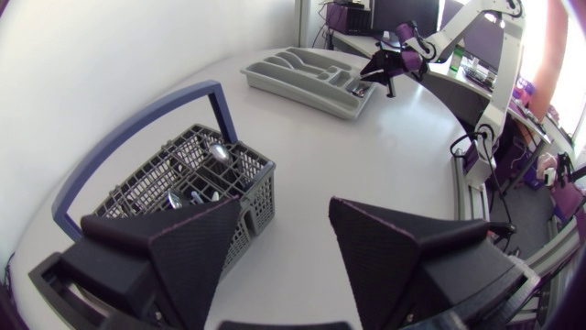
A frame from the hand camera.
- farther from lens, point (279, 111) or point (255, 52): point (255, 52)
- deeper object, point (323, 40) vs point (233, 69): point (323, 40)
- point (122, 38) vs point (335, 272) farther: point (122, 38)
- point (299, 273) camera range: 249 millimetres
